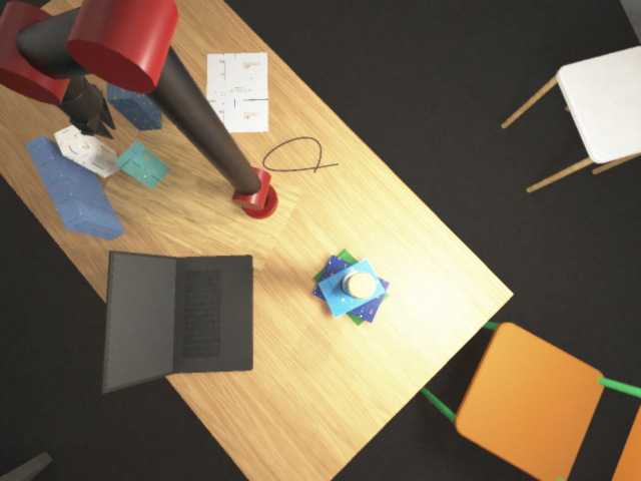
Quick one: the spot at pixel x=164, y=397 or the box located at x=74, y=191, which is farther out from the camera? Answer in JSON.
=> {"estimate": "spot at pixel x=164, y=397"}
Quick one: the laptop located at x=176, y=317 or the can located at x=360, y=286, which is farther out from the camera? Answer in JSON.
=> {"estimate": "laptop"}
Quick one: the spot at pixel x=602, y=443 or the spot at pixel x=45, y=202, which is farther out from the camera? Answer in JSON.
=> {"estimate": "spot at pixel x=602, y=443"}
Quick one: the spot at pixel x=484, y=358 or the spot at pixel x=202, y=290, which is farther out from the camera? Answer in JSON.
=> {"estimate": "spot at pixel x=484, y=358"}
